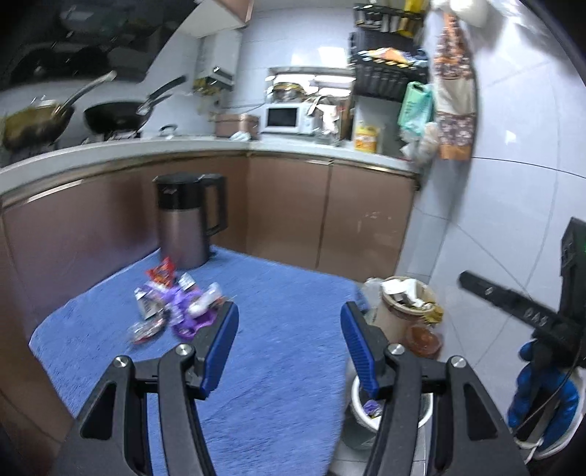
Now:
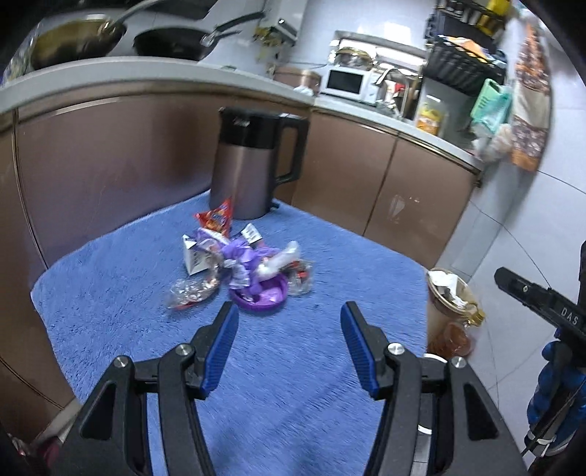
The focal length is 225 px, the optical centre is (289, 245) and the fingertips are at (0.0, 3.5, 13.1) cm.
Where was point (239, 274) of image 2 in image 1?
[173, 314]
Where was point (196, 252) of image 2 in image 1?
[146, 301]
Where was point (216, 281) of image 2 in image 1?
[163, 320]
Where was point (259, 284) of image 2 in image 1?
[193, 320]
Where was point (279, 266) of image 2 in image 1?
[207, 304]
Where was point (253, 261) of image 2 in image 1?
[183, 303]
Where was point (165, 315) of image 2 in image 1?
[129, 348]
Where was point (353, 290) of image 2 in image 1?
[277, 315]
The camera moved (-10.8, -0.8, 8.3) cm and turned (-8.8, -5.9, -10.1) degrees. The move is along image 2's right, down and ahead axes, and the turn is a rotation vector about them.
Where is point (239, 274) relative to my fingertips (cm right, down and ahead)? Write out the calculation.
Match in image 1: (173, 314)
Lens distortion: too large to triangulate
Depth by eye ≈ 28.1 cm
Right of the camera ≈ -6.4 cm
Down from the camera ≈ 3.7 cm
From the fingertips = (right, down, depth) − fingertips = (-6.4, 3.7, 28.1) − (0.0, 3.5, 13.1) = (-6.4, 0.2, 15.0) cm
Between the fingers? no
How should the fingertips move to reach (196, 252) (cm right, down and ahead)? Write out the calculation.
Match in image 1: (146, 301)
Lens distortion: too large to triangulate
Depth by eye ≈ 31.3 cm
Right of the camera ≈ -13.8 cm
Down from the camera ≈ 1.0 cm
From the fingertips = (right, down, depth) − fingertips = (-13.8, 1.0, 31.3) − (0.0, 3.5, 13.1) = (-13.8, -2.5, 18.2) cm
Between the fingers? no
